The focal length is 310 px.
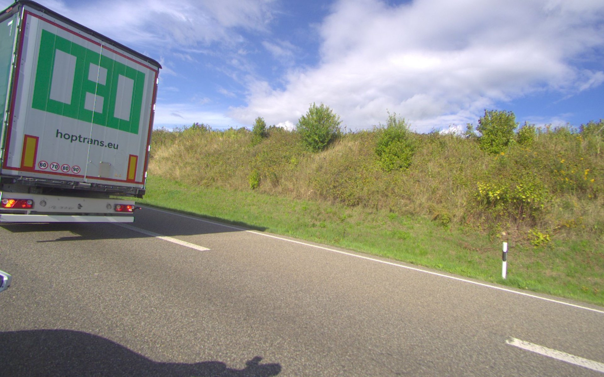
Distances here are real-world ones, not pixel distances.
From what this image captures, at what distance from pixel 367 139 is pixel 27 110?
20460 mm

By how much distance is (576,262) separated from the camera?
10.5 meters

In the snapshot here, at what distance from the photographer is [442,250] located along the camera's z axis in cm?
1192

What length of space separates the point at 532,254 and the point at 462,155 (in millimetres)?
7799

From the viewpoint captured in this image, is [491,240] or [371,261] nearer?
[371,261]

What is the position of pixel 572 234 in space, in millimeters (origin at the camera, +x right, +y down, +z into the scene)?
(10032, 1350, 11564)

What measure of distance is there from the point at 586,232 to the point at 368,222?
8.12 m

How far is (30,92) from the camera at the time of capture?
4.77 m

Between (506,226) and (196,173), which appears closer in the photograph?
(506,226)

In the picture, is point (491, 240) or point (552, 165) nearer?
point (491, 240)

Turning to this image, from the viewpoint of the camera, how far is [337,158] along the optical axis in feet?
67.9

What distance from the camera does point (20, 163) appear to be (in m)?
5.43

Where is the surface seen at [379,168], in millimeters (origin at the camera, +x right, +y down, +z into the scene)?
(4423, -1580, 17960)

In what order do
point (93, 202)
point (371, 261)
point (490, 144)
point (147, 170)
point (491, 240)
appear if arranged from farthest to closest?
1. point (490, 144)
2. point (491, 240)
3. point (371, 261)
4. point (147, 170)
5. point (93, 202)

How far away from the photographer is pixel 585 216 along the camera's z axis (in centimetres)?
1190

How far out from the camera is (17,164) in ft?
17.6

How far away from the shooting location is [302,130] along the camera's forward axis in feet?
78.1

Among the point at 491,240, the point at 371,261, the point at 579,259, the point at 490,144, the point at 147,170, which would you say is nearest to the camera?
the point at 147,170

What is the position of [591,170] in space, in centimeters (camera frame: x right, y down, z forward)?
(1306, -114, 1406)

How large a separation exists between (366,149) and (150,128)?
15.6m

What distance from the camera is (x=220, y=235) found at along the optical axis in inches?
373

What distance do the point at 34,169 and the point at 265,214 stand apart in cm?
1178

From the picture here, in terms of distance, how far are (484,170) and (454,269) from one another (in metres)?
9.25
